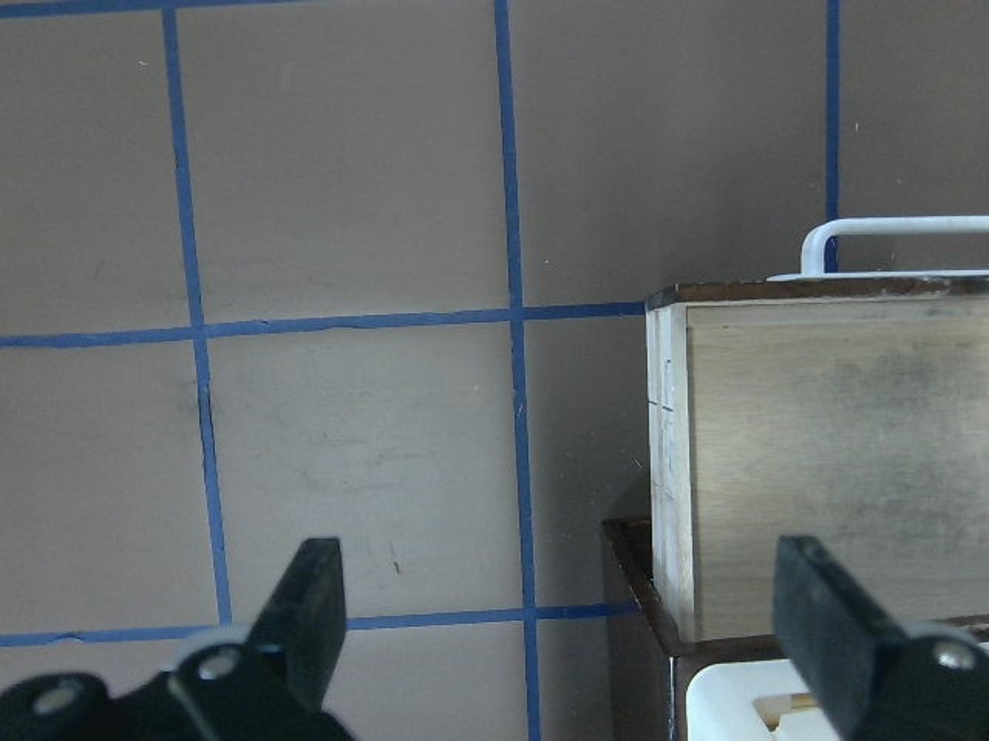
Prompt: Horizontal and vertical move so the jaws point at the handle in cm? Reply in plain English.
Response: Jog 19 centimetres to the right and 7 centimetres up.

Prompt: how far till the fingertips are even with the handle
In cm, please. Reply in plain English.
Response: 26 centimetres ahead.

